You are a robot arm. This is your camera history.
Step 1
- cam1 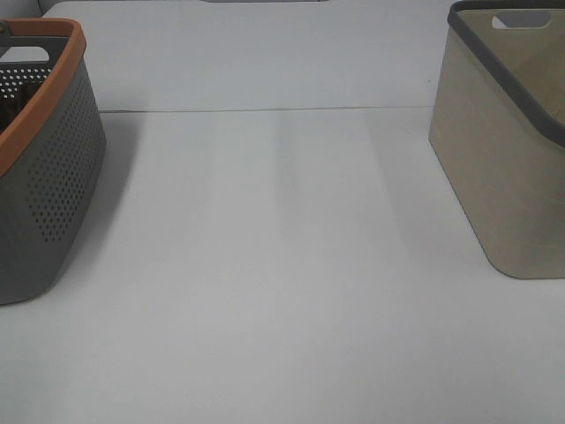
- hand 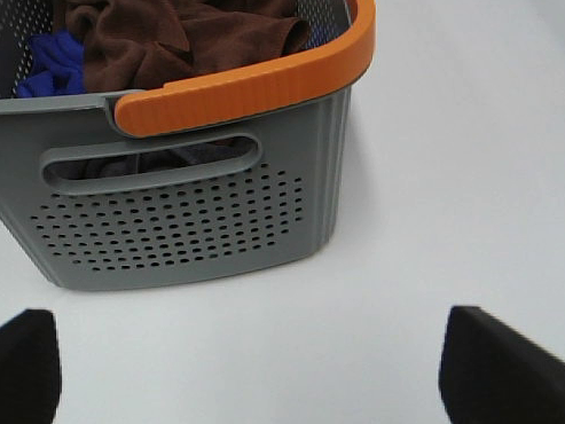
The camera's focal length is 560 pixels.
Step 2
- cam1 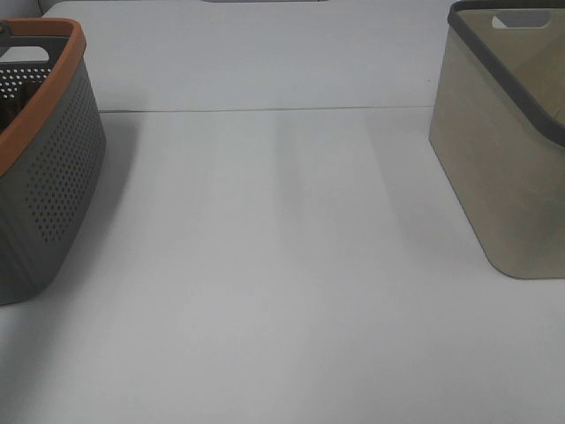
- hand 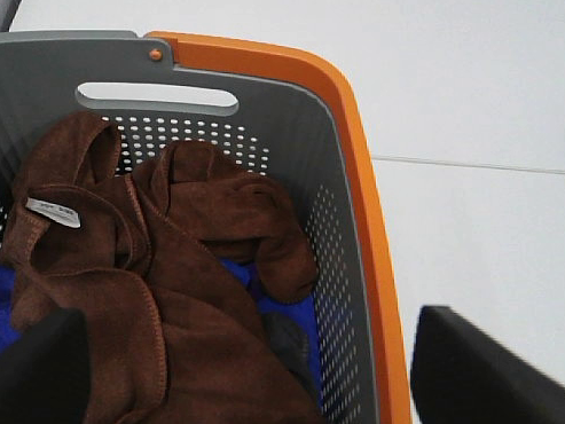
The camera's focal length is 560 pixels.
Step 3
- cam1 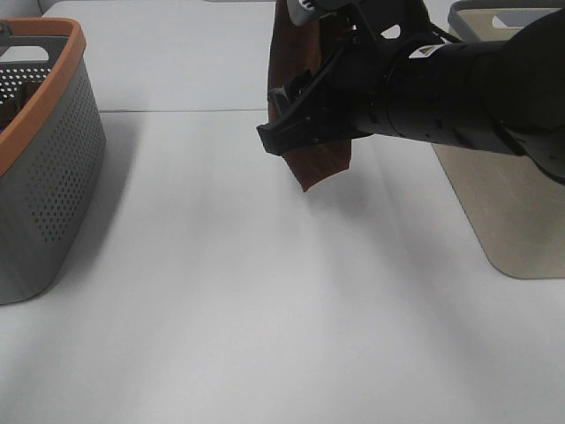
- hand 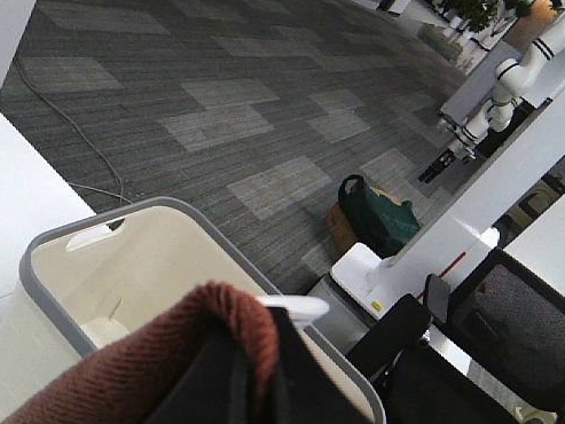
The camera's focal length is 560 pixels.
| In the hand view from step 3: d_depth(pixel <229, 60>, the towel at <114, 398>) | 386 cm. |
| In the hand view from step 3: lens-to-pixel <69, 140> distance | 228 cm. |
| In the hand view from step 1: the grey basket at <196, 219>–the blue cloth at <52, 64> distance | 21 cm. |
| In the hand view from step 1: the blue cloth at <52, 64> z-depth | 46 cm. |
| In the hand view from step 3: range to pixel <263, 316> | 11 cm. |
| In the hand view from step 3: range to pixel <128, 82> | 292 cm. |
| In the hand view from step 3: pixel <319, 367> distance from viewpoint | 9 cm. |
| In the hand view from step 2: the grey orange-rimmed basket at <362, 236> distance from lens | 31 cm. |
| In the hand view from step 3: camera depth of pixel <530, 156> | 186 cm. |
